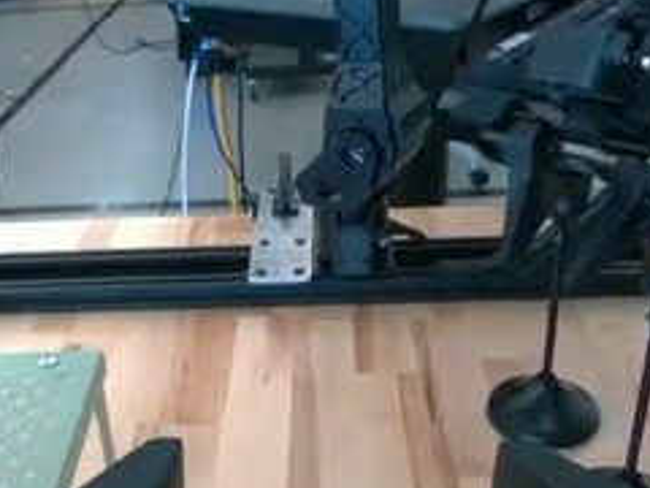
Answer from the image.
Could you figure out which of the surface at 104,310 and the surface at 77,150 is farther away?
Farther: the surface at 77,150
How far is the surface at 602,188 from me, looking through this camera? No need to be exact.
The depth is 48 cm.
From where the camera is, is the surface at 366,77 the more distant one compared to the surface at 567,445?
yes
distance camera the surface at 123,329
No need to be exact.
67 cm or so.
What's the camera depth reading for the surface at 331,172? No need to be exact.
That's 65 cm.
